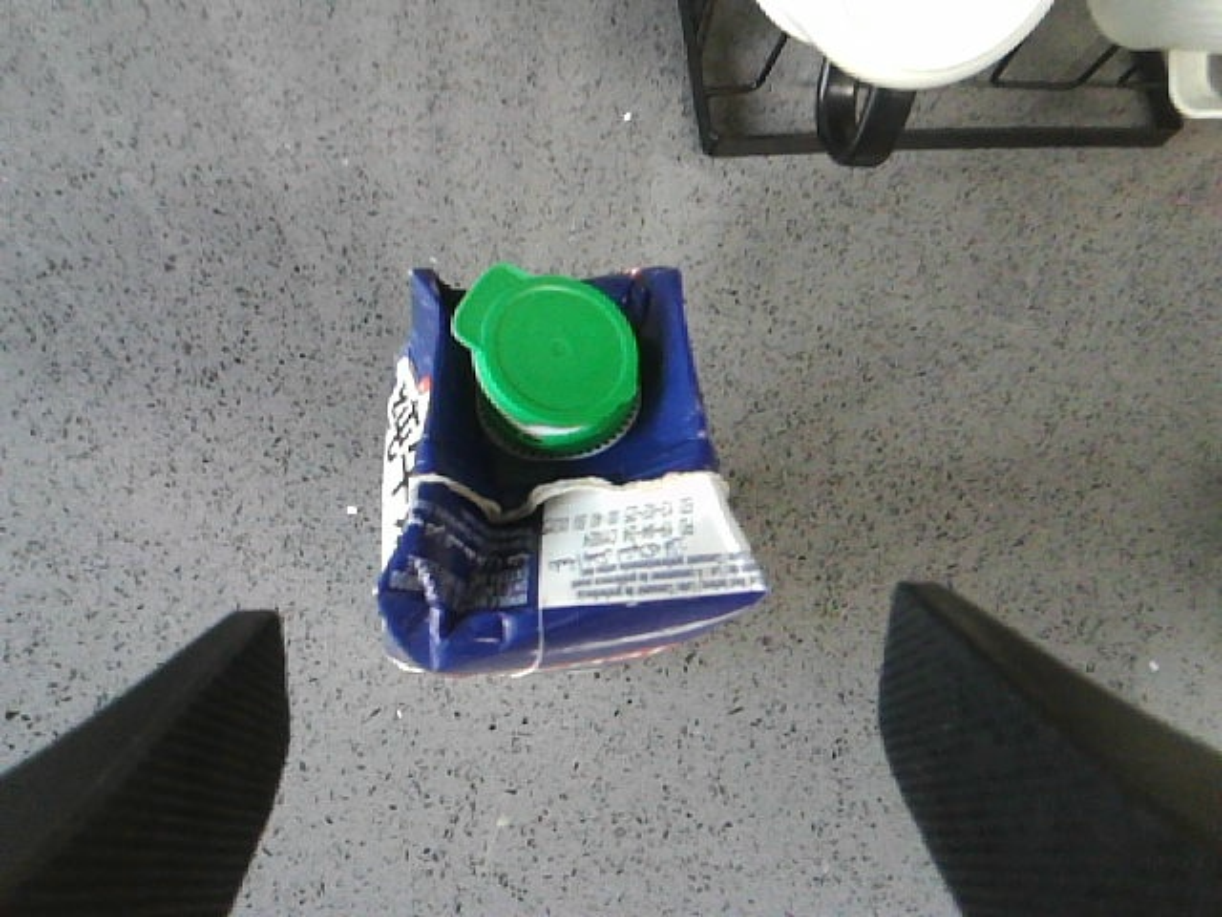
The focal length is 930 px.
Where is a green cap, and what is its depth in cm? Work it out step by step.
Position in the image: (548, 342)
Opposite edges: (514, 266), (592, 447)
Span in pixels = √((592 − 514)² + (447 − 266)²) = 197 px
True span ≈ 3.7 cm
Distance from the camera = focal length × true span / span in pixels = 930 × 3.7 / 197 = 17.5 cm
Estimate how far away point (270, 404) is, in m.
0.360
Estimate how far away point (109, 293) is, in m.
0.363
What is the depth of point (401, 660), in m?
0.163
